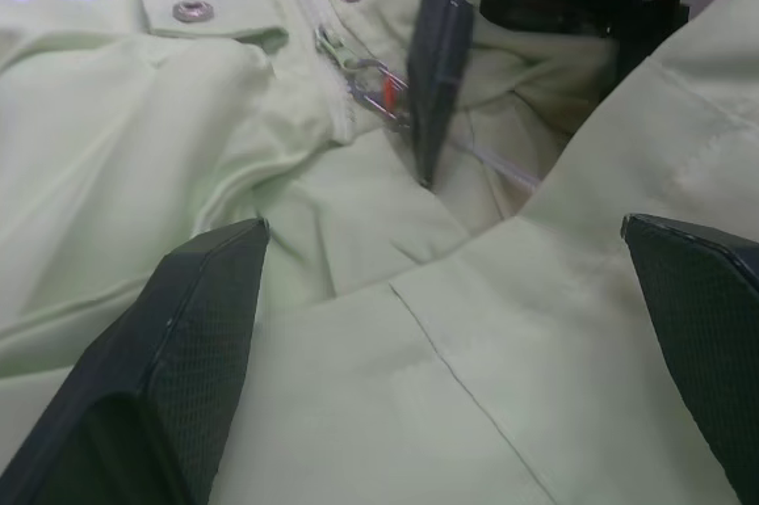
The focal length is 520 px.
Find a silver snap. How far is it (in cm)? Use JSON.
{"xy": [191, 11], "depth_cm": 16.8}
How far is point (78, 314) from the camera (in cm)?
8.9
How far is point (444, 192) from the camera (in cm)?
14.7
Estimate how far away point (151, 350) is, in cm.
6.1
